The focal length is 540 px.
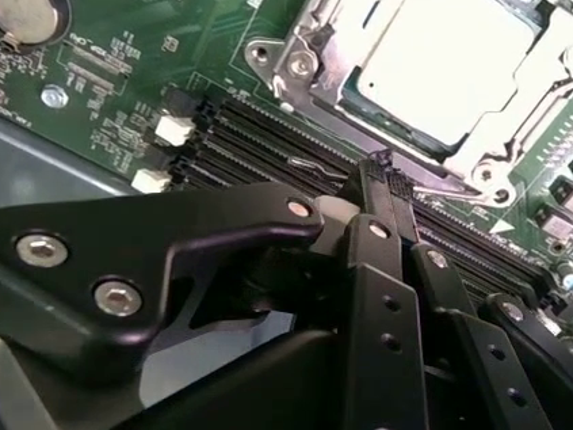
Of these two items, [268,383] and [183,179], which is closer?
[268,383]

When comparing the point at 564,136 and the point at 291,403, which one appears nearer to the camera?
the point at 291,403

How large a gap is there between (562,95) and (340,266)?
0.10 m

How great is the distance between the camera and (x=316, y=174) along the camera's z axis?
18.3cm

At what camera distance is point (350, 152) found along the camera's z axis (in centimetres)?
18.0

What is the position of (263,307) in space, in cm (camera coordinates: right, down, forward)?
(-0.5, 1.9, 11.1)

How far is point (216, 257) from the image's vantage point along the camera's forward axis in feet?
0.32

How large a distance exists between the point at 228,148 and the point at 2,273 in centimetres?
11.5

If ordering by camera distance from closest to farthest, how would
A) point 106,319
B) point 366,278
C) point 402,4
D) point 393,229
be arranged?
point 106,319, point 366,278, point 393,229, point 402,4

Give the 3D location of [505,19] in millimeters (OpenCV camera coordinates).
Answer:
(62, -56, 148)

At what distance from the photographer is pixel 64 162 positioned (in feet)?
0.61

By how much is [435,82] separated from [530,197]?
0.188 ft

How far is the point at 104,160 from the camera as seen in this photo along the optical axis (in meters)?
0.19

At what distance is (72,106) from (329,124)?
85mm

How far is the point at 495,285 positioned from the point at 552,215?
0.116 feet

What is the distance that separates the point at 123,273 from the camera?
0.256 feet

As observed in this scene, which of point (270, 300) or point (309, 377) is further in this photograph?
point (270, 300)

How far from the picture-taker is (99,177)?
0.19 meters

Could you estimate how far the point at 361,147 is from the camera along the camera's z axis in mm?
179

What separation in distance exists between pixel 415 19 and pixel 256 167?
0.07 meters

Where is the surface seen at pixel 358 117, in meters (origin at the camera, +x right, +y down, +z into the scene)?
(0.023, -0.031, 0.170)

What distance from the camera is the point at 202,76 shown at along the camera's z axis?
0.17 meters

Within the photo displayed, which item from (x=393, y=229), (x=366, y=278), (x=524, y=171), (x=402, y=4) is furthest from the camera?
(x=524, y=171)
